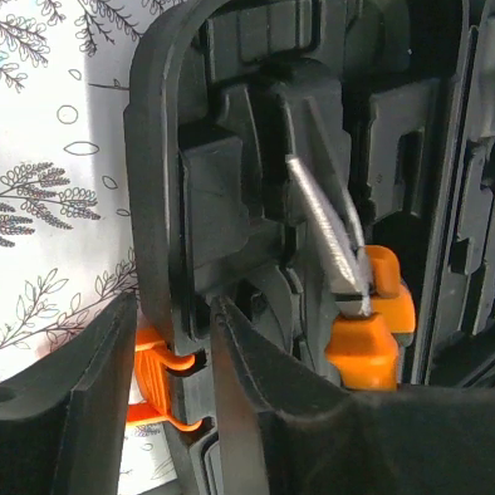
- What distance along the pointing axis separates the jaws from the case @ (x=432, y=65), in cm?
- approximately 10.0 cm
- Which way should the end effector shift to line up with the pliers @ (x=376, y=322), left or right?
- right
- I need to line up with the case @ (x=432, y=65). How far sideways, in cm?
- 10.6 cm to the right
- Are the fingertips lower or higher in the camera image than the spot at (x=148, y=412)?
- higher
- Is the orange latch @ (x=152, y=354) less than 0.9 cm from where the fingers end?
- no
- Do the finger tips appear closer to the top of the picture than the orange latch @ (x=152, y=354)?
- yes
